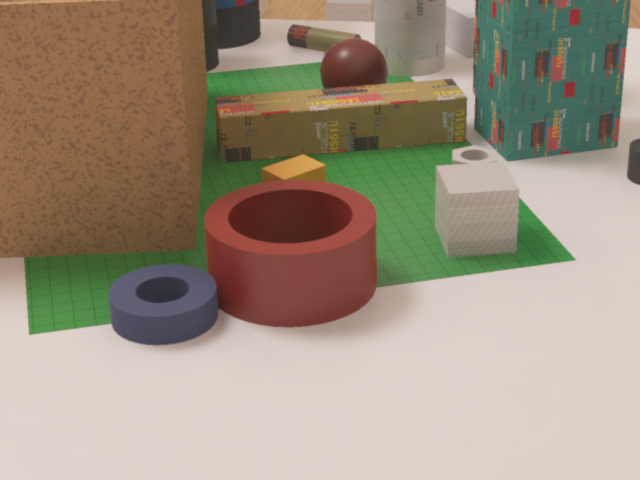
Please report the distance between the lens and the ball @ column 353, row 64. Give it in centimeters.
103.1
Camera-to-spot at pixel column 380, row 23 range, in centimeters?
112.4
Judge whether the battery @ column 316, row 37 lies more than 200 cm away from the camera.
no
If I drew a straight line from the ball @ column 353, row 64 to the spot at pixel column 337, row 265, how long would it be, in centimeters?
33.3
